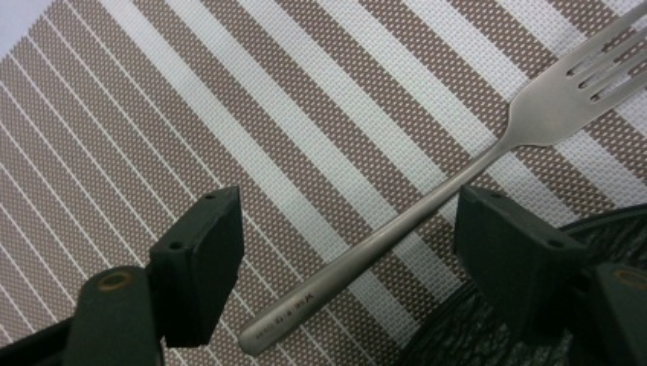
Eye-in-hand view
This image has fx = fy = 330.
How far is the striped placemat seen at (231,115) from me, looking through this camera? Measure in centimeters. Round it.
14 centimeters
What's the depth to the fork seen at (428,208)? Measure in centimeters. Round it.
13 centimeters
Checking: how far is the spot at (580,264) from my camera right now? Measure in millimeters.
63 millimeters
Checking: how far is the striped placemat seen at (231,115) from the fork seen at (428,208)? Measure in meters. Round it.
0.09 meters
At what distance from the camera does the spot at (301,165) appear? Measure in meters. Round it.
0.14 meters
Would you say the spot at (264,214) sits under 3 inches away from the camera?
No
